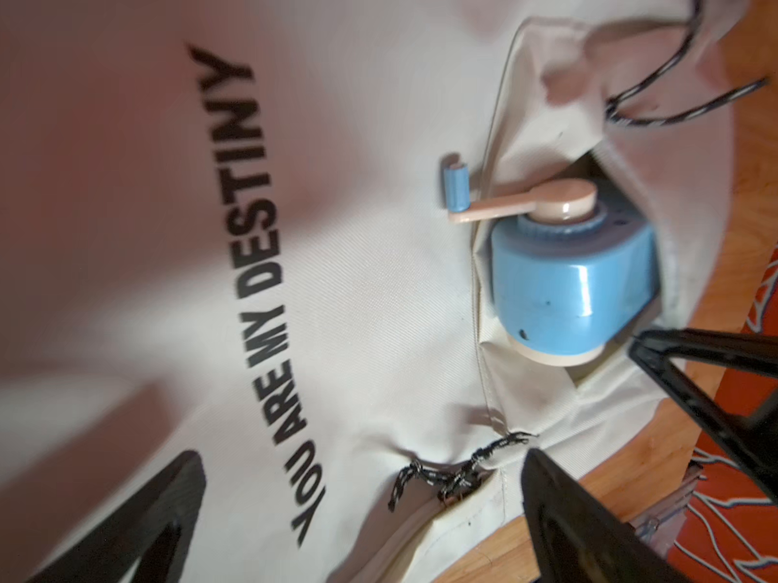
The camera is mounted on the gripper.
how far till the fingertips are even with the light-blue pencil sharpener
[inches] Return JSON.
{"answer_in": 2.2}

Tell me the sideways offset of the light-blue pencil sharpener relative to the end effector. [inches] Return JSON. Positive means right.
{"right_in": 3.4}

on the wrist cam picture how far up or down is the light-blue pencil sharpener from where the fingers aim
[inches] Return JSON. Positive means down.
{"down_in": -1.3}

